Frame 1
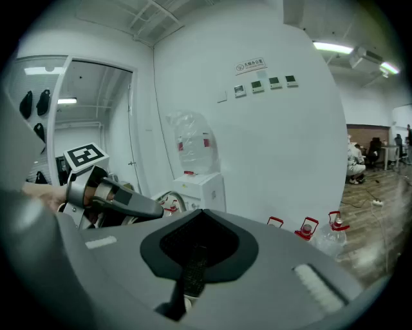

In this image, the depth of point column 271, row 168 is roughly 60 cm.
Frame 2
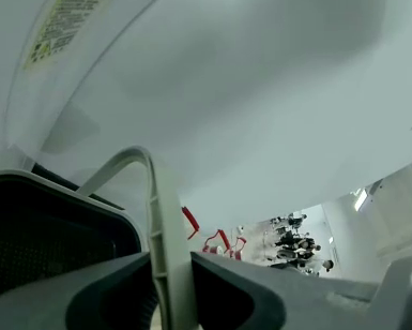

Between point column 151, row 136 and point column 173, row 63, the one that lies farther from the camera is point column 151, row 136.
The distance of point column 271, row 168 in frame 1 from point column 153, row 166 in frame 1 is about 124 cm.
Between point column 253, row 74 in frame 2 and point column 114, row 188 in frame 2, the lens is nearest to point column 253, row 74 in frame 2.
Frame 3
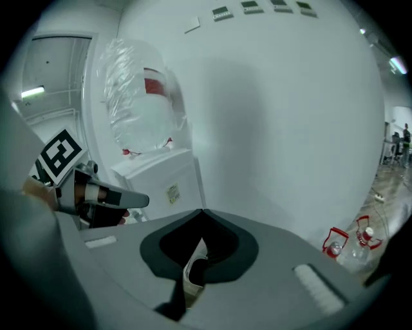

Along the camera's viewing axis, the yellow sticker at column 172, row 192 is 32 cm out.
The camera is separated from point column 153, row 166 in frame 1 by 114 cm.
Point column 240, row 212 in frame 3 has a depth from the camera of 46 cm.
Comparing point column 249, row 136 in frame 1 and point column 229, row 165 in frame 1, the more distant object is point column 229, row 165 in frame 1.
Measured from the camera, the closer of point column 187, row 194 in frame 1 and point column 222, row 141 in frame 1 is point column 187, row 194 in frame 1.
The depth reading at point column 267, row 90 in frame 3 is 24 cm.
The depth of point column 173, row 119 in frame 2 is 34 cm.
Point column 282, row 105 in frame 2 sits 34 cm from the camera.
